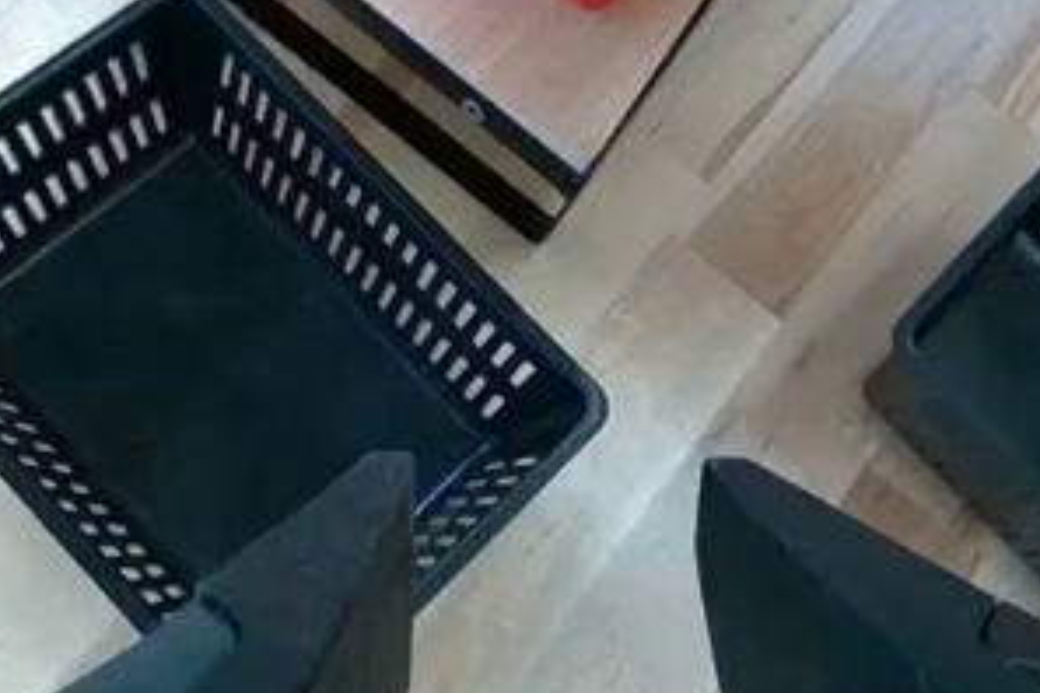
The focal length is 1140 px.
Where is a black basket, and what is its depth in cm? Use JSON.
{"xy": [187, 341], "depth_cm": 31.6}
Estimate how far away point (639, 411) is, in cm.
33.6
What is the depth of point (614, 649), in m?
0.313
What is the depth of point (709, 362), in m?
0.344
